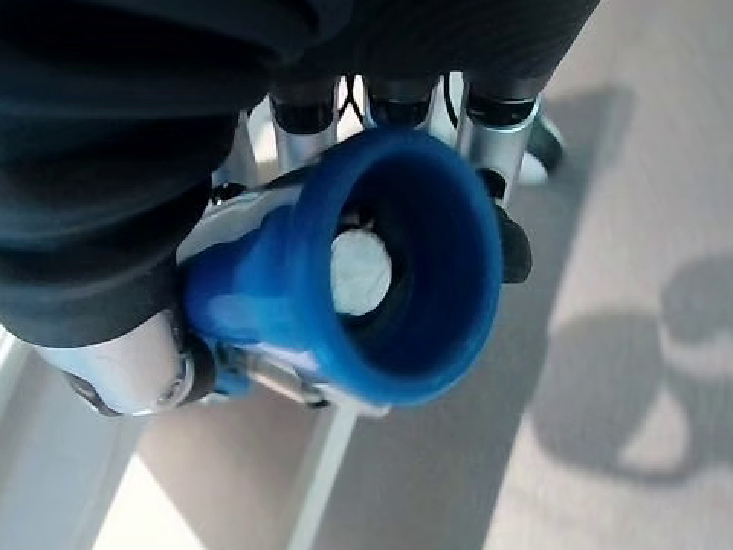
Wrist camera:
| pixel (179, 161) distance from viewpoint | 2.8 inches. |
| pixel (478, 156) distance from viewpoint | 5.5 inches. |
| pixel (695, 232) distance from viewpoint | 21.3 inches. |
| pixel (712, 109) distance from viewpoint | 22.9 inches. |
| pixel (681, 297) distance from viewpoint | 20.7 inches. |
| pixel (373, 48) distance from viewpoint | 3.5 inches. |
